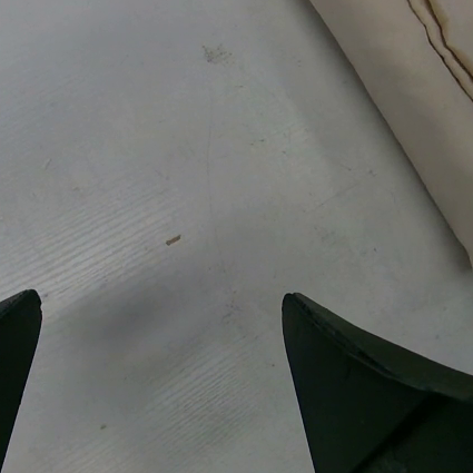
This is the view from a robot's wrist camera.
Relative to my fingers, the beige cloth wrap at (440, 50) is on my right.
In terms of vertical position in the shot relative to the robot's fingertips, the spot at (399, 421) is further down.
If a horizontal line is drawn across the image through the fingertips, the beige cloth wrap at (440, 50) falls above it.
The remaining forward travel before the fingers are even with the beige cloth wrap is 18 centimeters.
